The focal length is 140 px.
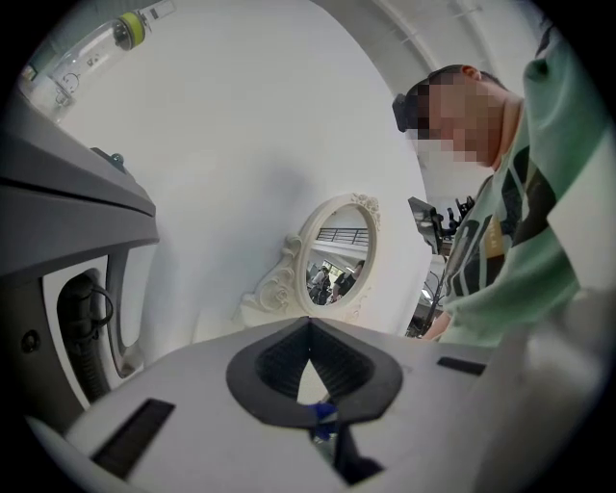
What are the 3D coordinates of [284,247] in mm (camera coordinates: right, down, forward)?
(-95, 4, 597)

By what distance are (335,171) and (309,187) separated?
0.181m

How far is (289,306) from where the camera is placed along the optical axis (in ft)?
1.995

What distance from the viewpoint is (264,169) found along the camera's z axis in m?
0.515

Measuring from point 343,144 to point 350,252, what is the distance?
1.980 ft

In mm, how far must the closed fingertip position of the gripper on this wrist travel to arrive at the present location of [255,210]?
498

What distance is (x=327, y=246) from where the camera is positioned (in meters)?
0.712

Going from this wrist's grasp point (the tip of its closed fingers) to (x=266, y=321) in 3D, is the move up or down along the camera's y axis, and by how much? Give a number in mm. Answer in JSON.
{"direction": "down", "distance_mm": 245}

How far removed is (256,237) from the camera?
0.538m

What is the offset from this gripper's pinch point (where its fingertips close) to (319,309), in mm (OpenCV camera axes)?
(51, 260, 582)

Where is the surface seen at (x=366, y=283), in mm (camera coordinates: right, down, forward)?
(364, 226, 847)

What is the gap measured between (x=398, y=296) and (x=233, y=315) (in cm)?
133.3

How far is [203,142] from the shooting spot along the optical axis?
0.390 m

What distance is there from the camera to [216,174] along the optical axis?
1.423 feet

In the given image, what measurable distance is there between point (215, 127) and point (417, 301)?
2437mm

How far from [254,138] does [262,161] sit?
0.340 ft

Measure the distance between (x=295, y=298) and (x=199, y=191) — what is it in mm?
564

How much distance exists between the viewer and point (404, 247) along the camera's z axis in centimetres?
111.3

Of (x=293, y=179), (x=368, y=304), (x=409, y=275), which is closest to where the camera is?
(x=293, y=179)

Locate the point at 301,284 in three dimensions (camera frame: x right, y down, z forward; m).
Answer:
(-0.023, 0.161, 0.610)

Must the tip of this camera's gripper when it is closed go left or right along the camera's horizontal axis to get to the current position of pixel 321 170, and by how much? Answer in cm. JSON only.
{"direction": "right", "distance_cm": 6.1}

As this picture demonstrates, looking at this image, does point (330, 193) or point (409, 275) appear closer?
point (330, 193)

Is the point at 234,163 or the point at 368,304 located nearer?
the point at 234,163

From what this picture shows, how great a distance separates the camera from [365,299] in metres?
0.873

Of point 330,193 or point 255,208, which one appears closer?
point 255,208

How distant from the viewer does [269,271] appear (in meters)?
0.578

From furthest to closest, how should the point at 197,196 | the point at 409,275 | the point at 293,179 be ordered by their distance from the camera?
the point at 409,275 → the point at 293,179 → the point at 197,196
